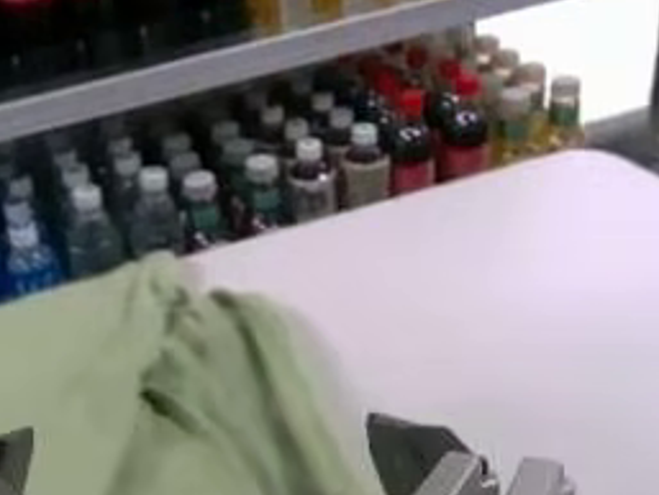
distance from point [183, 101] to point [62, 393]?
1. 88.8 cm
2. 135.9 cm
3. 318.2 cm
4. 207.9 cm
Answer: 1
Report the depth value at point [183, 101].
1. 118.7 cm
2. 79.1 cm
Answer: 1
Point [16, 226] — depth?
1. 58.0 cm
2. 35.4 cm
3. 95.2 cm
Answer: 3
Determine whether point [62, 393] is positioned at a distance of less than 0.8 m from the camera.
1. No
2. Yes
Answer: 2
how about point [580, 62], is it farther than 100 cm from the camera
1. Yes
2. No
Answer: 1
